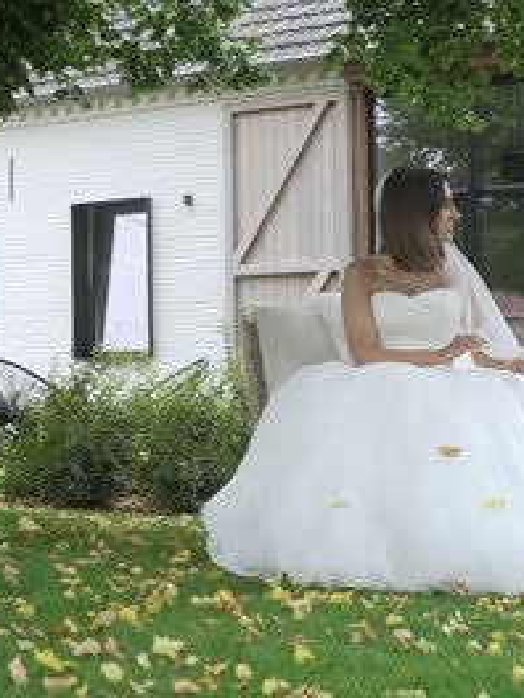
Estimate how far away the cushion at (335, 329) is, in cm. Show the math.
Opposite edges: (323, 292), (333, 360)
Physical span ≈ 31.6 cm
Span in the image = √((333 − 323)² + (360 − 292)²) = 69 px
Focal length ≈ 1450 px
Depth = focal length × physical span / span in the image = 1450 × 31.6 / 69 = 664.1 cm
